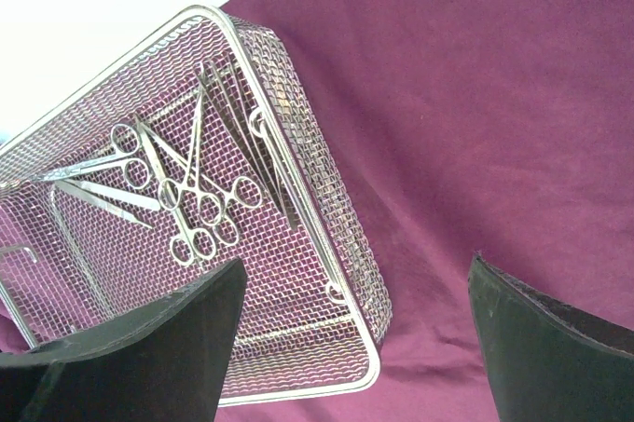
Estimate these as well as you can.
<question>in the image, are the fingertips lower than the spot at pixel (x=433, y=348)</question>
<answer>no</answer>
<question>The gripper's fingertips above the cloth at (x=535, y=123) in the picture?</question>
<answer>no</answer>
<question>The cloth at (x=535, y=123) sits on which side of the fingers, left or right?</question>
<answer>right</answer>
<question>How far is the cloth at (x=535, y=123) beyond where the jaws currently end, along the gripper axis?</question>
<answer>about 0.114 metres</answer>
